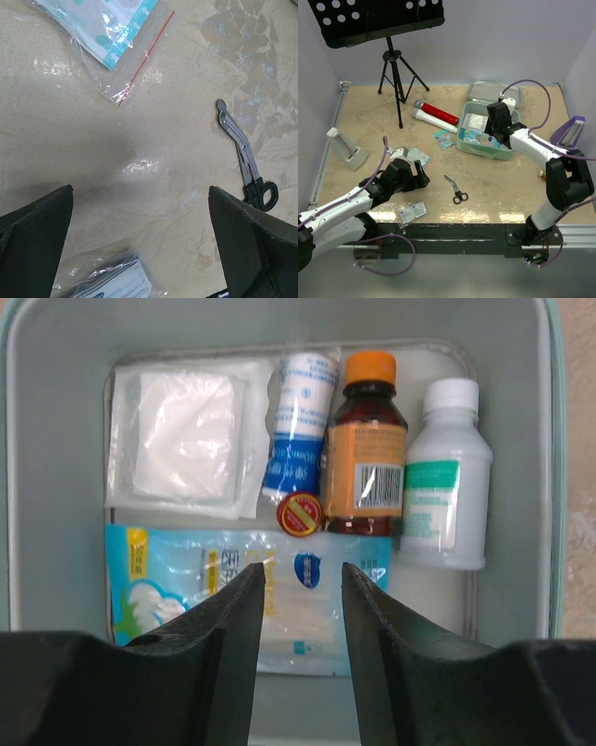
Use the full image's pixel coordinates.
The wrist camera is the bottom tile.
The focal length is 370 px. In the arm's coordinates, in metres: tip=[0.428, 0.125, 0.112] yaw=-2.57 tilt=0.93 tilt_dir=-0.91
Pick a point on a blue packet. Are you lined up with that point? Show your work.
Blue packet: pixel (177, 574)
Spot straight below the gripper: (316, 563)
Offset right in the picture ≈ -0.083 m
Offset up in the picture ≈ -0.006 m
Picture right, in the arm's axes = (cos(yaw), sin(yaw)) = (cos(-2.57), sin(-2.57)) = (-0.841, -0.541)
Picture up, in the arm's axes = (-sin(yaw), cos(yaw)) = (0.541, -0.841)
Move = offset right · picture right + offset up · picture up = -0.083 · (-0.841, -0.541) + (-0.006) · (0.541, -0.841) = (0.067, 0.050) m
Target = tip + move = (0.428, 0.125) + (0.067, 0.050) = (0.495, 0.175) m
Distance to move = √(0.067² + 0.050²) = 0.084 m
Lined up (within 0.02 m)? 0.084 ≥ 0.02, so no
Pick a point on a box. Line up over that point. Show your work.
Box: pixel (56, 354)
Spot straight below the gripper: (316, 563)
Offset right in the picture ≈ -0.128 m
Offset up in the picture ≈ 0.107 m
Picture right, in the arm's axes = (cos(yaw), sin(yaw)) = (cos(-2.57), sin(-2.57)) = (-0.841, -0.541)
Picture up, in the arm's axes = (-sin(yaw), cos(yaw)) = (0.541, -0.841)
Move = offset right · picture right + offset up · picture up = -0.128 · (-0.841, -0.541) + 0.107 · (0.541, -0.841) = (0.166, -0.021) m
Target = tip + move = (0.428, 0.125) + (0.166, -0.021) = (0.594, 0.104) m
Distance to move = √(0.166² + (-0.021)²) = 0.167 m
Lined up to begin with (within 0.02 m)? 0.167 ≥ 0.02, so no
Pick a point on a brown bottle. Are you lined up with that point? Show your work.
Brown bottle: pixel (368, 452)
Spot straight below the gripper: (316, 563)
Offset right in the picture ≈ 0.030 m
Offset up in the picture ≈ 0.058 m
Picture right, in the arm's axes = (cos(yaw), sin(yaw)) = (cos(-2.57), sin(-2.57)) = (-0.841, -0.541)
Picture up, in the arm's axes = (-sin(yaw), cos(yaw)) = (0.541, -0.841)
Move = offset right · picture right + offset up · picture up = 0.030 · (-0.841, -0.541) + 0.058 · (0.541, -0.841) = (0.006, -0.065) m
Target = tip + move = (0.428, 0.125) + (0.006, -0.065) = (0.434, 0.060) m
Distance to move = √(0.006² + (-0.065)²) = 0.065 m
Lined up (within 0.02 m)? 0.065 ≥ 0.02, so no
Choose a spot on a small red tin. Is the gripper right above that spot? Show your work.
Small red tin: pixel (299, 515)
Spot straight below the gripper: (316, 563)
Offset right in the picture ≈ -0.007 m
Offset up in the picture ≈ 0.027 m
Picture right, in the arm's axes = (cos(yaw), sin(yaw)) = (cos(-2.57), sin(-2.57)) = (-0.841, -0.541)
Picture up, in the arm's axes = (-sin(yaw), cos(yaw)) = (0.541, -0.841)
Move = offset right · picture right + offset up · picture up = -0.007 · (-0.841, -0.541) + 0.027 · (0.541, -0.841) = (0.020, -0.019) m
Target = tip + move = (0.428, 0.125) + (0.020, -0.019) = (0.448, 0.106) m
Distance to move = √(0.020² + (-0.019)²) = 0.028 m
Lined up (within 0.02 m)? 0.028 ≥ 0.02, so no
